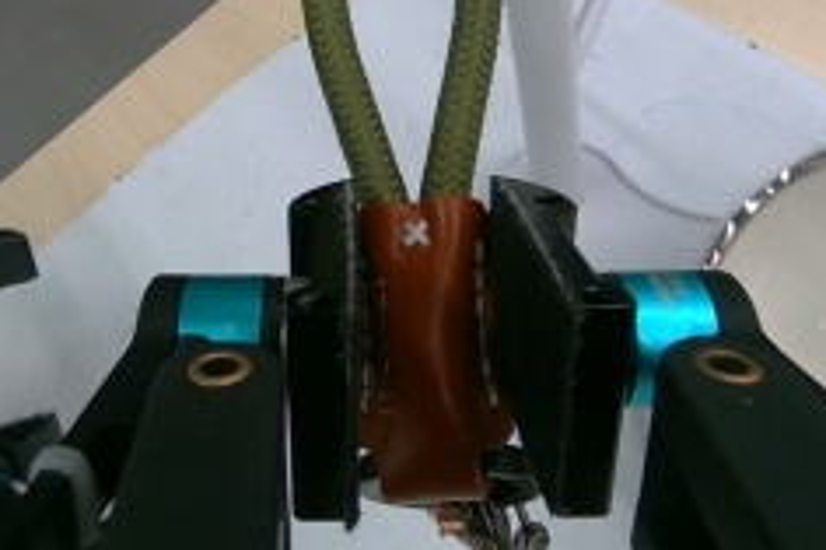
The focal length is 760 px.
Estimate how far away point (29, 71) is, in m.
1.47
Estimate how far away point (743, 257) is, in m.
0.23
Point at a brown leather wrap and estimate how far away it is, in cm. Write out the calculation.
Location: (435, 418)
Opposite edges: (435, 197), (435, 502)
Apparent span = 502 - 197 = 305 px
Physical span ≈ 4.0 cm
Distance = focal length · physical span / apparent span = 760 · 4.0 / 305 = 10.0 cm
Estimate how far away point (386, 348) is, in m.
0.10
